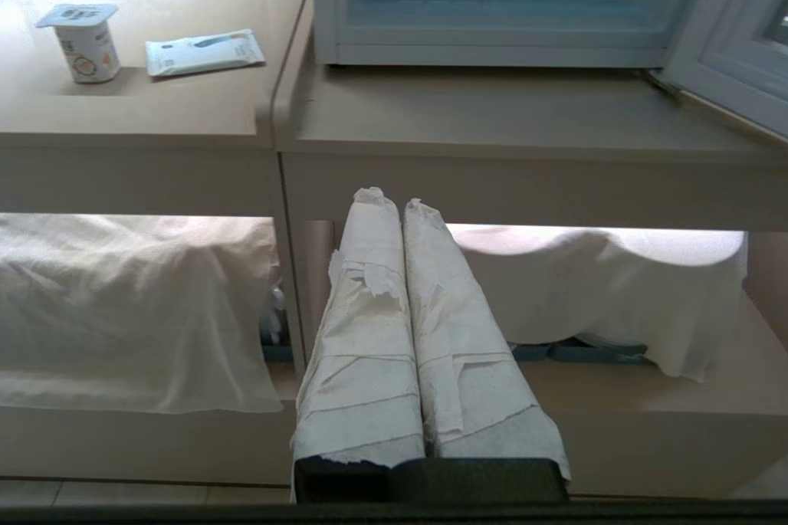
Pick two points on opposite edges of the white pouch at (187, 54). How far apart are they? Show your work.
Physical size ≈ 12.2 cm
Opposite edges: (147, 60), (258, 46)
Size in the image = √((258 − 147)² + (60 − 46)²) = 112 px
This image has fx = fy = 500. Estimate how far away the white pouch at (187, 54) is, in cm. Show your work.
Distance from the camera = focal length × physical size ÷ size in the image = 500 × 12.2 ÷ 112 = 54.5 cm
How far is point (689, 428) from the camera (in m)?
0.834
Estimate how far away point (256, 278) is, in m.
0.764
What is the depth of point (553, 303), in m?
0.753
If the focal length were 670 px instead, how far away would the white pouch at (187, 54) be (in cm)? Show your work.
Distance from the camera = focal length × physical size ÷ size in the image = 670 × 12.2 ÷ 112 = 73.0 cm
